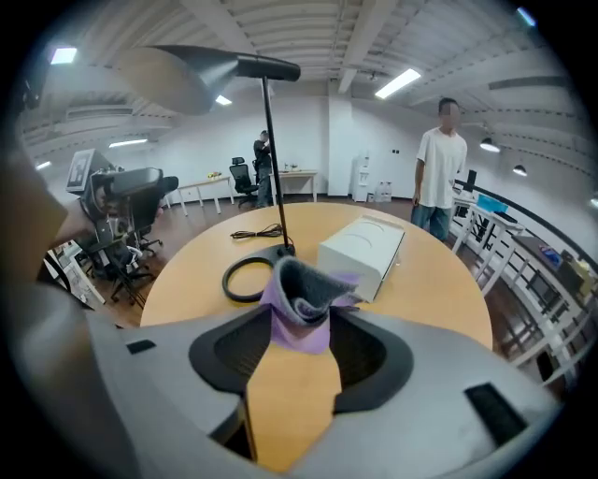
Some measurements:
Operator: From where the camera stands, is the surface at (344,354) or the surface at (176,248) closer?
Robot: surface at (344,354)
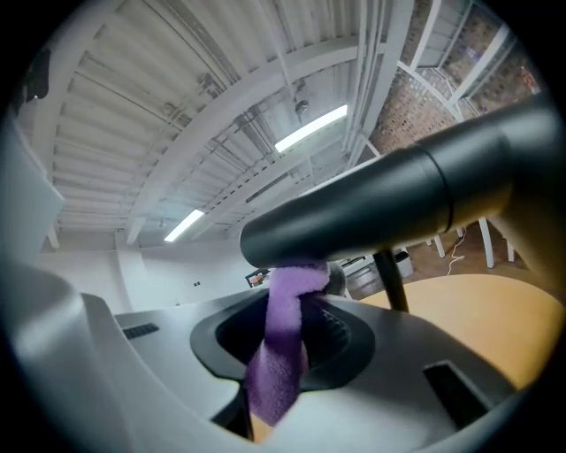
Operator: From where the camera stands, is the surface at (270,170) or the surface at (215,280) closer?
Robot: surface at (270,170)
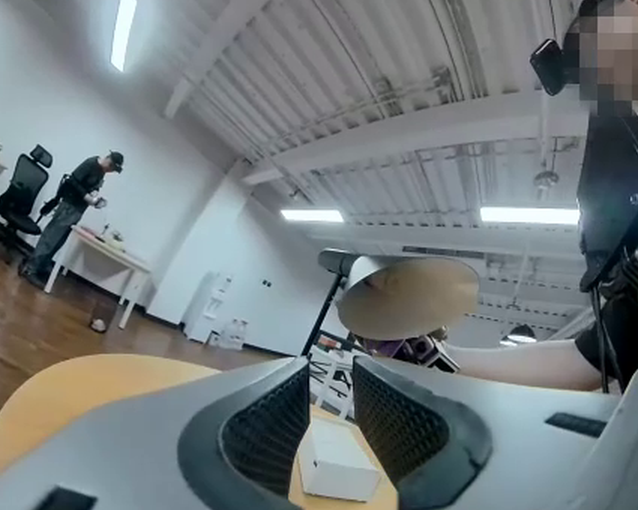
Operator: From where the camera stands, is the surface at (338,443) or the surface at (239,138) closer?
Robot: surface at (338,443)
